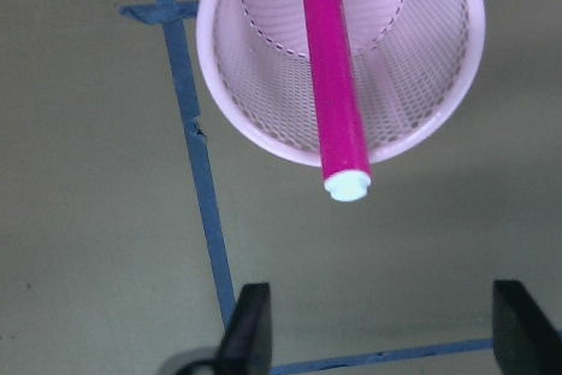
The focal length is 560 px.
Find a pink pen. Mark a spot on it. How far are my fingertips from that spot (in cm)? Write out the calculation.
Where the fingertips would meet: pixel (380, 309), depth ≈ 16.0 cm
Pink pen: pixel (345, 168), depth ≈ 17.6 cm
Ahead = object depth − fingertip depth = 17.6 − 16.0 = 1.6 cm
Right of the fingertips ≈ -1.0 cm
Down from the fingertips ≈ -3.9 cm
Total distance = √(ahead² + right² + down²) = √(1.6² + (-1.0)² + (-3.9)²) = 4.3 cm
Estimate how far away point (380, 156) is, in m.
0.20
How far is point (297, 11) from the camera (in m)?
0.27
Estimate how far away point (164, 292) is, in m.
0.33
